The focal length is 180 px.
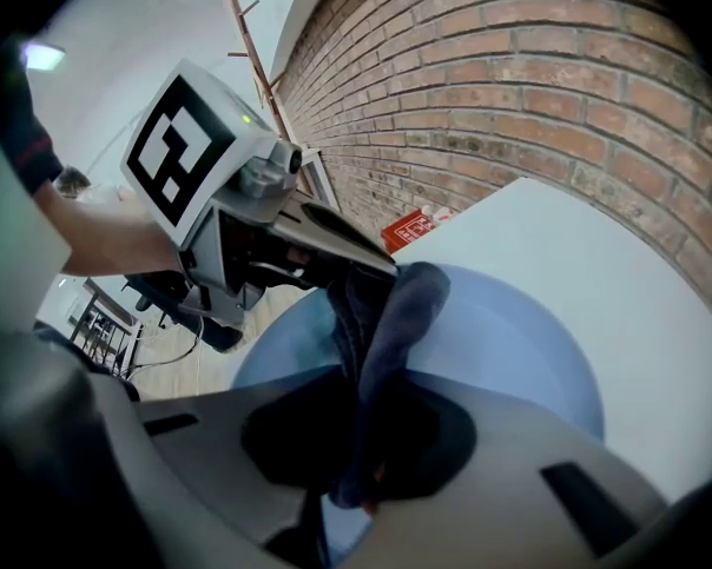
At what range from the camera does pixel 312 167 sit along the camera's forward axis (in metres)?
1.375

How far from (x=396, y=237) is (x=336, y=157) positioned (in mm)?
885

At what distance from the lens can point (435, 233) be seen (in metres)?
0.212

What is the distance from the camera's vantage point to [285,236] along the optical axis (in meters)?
0.086

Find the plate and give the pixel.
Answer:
[514, 344]

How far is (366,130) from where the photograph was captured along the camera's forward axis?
621 mm

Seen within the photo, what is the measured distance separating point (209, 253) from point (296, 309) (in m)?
0.086

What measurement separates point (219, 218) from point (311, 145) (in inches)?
69.44

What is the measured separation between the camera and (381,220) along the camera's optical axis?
1019 millimetres

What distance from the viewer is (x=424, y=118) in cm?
37.1

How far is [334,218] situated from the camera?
136mm

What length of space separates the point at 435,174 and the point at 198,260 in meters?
0.624

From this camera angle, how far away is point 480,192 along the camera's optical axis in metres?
0.379

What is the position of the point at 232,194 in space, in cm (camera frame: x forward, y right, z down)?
(6.7, -5.7, -4.1)

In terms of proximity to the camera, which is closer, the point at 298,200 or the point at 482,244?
the point at 298,200

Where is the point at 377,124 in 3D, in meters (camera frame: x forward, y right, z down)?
(0.542, 0.081, -0.622)

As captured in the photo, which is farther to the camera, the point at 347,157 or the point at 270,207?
the point at 347,157
